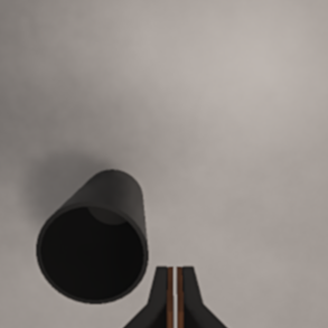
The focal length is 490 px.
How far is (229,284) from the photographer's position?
418mm

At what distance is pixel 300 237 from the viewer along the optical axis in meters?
0.403

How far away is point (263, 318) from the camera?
0.426 meters

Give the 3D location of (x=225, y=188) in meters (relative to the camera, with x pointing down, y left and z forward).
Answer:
(0.020, -0.050, 0.393)

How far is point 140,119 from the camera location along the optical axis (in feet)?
1.244

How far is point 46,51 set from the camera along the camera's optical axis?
14.42 inches

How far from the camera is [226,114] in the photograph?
1.233ft

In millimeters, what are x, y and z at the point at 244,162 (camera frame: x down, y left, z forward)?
(-1, -64, 386)

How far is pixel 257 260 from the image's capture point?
410mm

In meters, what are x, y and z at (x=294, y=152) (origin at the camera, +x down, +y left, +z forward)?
(-0.009, -0.103, 0.383)

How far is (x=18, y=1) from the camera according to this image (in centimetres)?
35.7

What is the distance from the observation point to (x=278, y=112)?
0.374m
